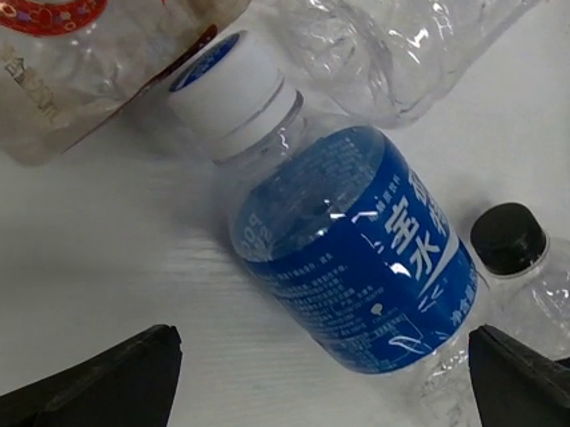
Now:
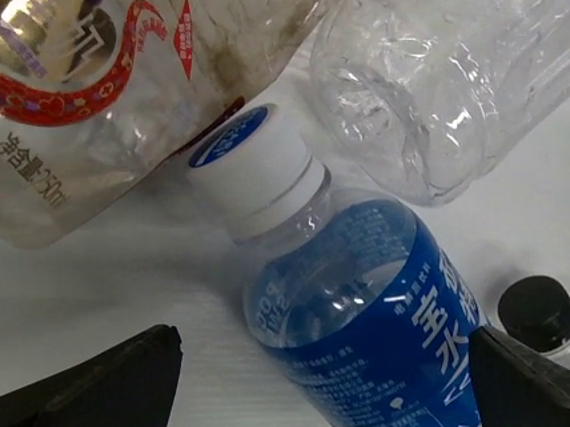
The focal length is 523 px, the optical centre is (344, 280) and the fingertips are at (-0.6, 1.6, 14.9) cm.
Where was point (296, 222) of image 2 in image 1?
[271, 141]
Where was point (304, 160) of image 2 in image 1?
[276, 81]
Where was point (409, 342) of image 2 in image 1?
[384, 248]
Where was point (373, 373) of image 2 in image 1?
[353, 279]
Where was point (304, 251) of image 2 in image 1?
[281, 172]
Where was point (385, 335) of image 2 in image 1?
[362, 242]
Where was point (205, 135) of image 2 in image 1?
[182, 62]
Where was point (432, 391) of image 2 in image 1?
[408, 297]
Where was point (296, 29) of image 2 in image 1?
out of view
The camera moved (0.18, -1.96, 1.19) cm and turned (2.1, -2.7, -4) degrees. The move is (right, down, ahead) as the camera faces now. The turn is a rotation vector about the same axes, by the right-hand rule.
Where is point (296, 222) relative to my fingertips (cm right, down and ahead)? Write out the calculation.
Match in image 1: (271, 141)
Lens distortion: small
Without the rotation = (271, 141) rotated by (-2.1, 2.7, 4) degrees = (306, 158)
Parallax in y = 158 - 222 = -64 px
Pixels from centre = 158 - 280 = -122 px
Depth = (focal length * move down - pixels from centre * move ahead) / parallax = (523 * (-1.96) - (-122) * 1.19) / (-64) = (-1025.08 - (-145.18)) / (-64) = -879.9 / (-64) = 13.7 cm
Right of the camera = (x - centre x) * depth / focal length = (296 - 344) * 13.7 / 523 = -1.3 cm
Down from the camera = (y - centre y) * depth / focal length = (222 - 280) * 13.7 / 523 = -1.5 cm
From the fingertips = (right, down, depth) - fingertips = (-1.3, -1.5, 13.7) - (-0.6, 1.6, 14.9) = (-0.7, -3.1, -1.2) cm
Would closing now pinch that exact spot? no
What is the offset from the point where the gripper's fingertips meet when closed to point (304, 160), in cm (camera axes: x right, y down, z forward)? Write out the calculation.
Match in image 1: (276, 81)
Lens distortion: small
Without the rotation = (276, 81) rotated by (-2.1, 2.7, 4) degrees = (315, 100)
Parallax in y = 100 - 160 = -60 px
Pixels from centre = 100 - 280 = -180 px
Depth = (focal length * move down - pixels from centre * move ahead) / parallax = (523 * (-1.96) - (-180) * 1.19) / (-60) = (-1025.08 - (-214.2)) / (-60) = -810.88 / (-60) = 13.5 cm
Right of the camera = (x - centre x) * depth / focal length = (304 - 344) * 13.5 / 523 = -1.0 cm
Down from the camera = (y - centre y) * depth / focal length = (160 - 280) * 13.5 / 523 = -3.1 cm
From the fingertips = (right, down, depth) - fingertips = (-1.0, -3.1, 13.5) - (-0.6, 1.6, 14.9) = (-0.4, -4.7, -1.4) cm
Would closing now pinch that exact spot? no
